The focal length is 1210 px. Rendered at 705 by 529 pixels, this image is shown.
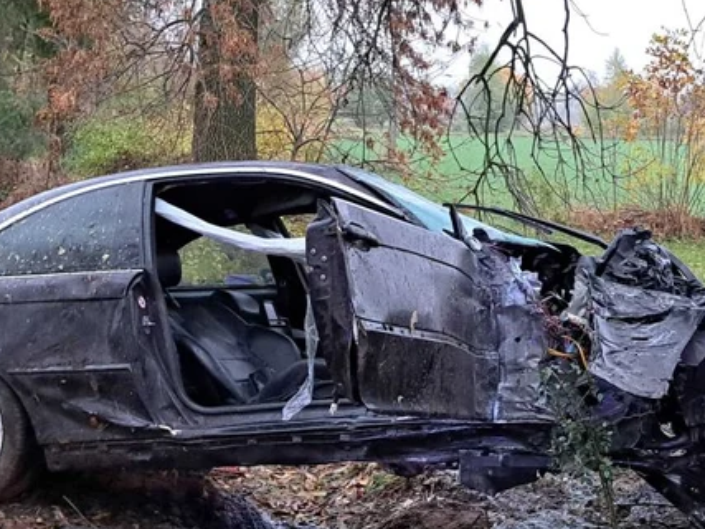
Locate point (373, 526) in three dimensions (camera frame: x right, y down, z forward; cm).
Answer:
(12, 150, 686)

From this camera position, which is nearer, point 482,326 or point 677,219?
point 482,326

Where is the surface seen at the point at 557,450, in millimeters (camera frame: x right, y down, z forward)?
(858, 780, 4982)

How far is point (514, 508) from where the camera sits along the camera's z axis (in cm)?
676

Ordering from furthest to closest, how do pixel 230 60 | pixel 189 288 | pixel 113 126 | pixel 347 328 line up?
1. pixel 113 126
2. pixel 230 60
3. pixel 189 288
4. pixel 347 328

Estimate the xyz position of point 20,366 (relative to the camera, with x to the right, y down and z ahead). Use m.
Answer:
(-1.50, 0.47, 5.72)

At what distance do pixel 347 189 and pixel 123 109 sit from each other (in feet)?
30.0

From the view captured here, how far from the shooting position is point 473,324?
5253 mm

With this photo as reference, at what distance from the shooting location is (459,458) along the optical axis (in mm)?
5206

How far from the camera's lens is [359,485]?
7710 millimetres

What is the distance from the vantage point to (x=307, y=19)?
1054 centimetres

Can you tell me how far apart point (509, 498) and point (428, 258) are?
2.30 m

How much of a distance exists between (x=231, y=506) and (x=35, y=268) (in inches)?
68.1

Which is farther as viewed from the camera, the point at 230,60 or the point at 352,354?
the point at 230,60

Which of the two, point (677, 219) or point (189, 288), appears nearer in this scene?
point (189, 288)

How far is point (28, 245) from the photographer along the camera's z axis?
19.6 ft

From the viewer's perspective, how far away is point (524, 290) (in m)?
5.41

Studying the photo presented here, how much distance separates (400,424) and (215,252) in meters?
5.46

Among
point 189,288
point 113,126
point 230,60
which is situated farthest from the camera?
point 113,126

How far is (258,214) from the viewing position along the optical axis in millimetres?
6465

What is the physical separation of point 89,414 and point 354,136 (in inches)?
241

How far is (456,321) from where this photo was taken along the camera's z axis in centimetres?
518

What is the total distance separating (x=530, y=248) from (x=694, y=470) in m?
1.38
